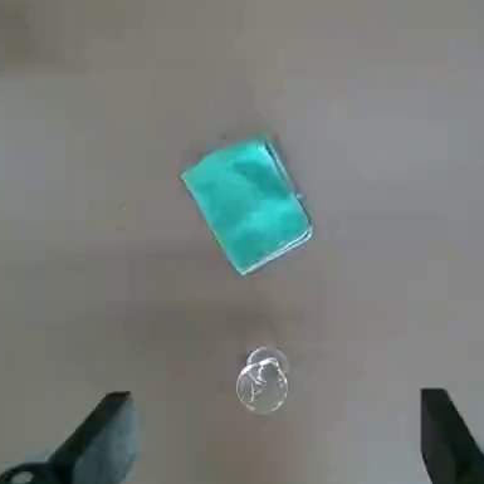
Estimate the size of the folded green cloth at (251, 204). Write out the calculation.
Physical size ≈ 15.1 cm
Edge pixels: (219, 148), (280, 255)
Size in pixels = √((280 - 219)² + (255 - 148)²) = 123 px
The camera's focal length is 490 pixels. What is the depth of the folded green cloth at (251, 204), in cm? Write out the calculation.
Depth = focal length × physical size / size in pixels = 490 × 15.1 / 123 = 60.2 cm
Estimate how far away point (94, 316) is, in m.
0.626
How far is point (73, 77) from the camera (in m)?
0.602
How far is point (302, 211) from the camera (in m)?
0.607
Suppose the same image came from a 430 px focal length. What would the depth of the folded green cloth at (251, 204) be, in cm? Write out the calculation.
Depth = focal length × physical size / size in pixels = 430 × 15.1 / 123 = 52.8 cm
